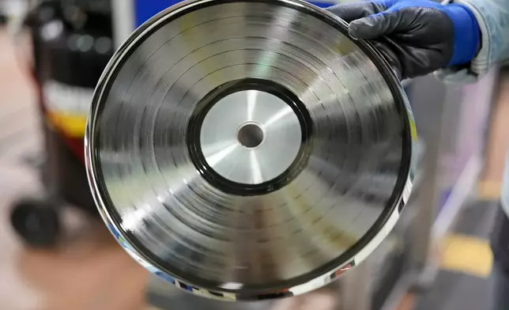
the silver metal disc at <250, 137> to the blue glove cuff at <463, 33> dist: 276mm.
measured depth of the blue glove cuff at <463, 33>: 974mm.
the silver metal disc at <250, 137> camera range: 882mm.
